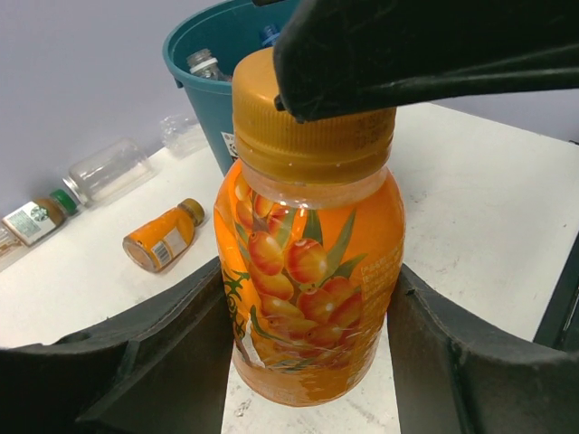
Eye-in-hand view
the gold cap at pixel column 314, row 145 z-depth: 81 millimetres.
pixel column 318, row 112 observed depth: 64 millimetres.
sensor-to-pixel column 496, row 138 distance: 658 millimetres.
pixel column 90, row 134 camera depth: 686 millimetres.
